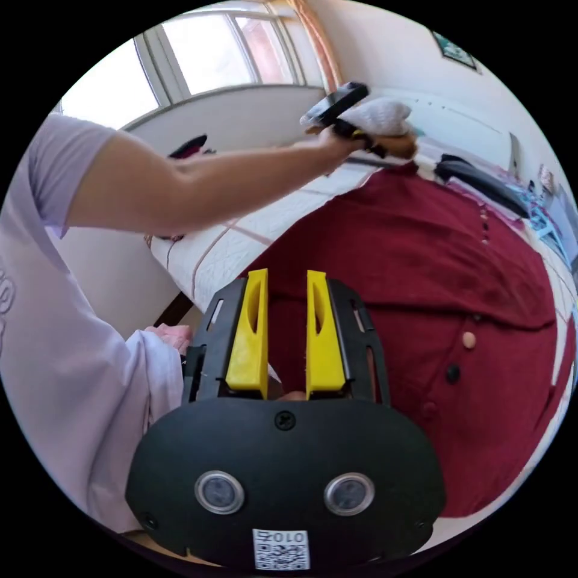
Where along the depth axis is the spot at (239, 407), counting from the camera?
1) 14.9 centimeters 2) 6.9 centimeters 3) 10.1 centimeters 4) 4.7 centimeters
4)
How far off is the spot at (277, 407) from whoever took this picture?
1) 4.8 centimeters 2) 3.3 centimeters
1)
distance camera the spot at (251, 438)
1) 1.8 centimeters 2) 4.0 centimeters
2)
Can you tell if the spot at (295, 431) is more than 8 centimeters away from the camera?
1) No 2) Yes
1)
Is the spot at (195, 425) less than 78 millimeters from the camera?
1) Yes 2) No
1)
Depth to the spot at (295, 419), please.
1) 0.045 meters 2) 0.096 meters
1)
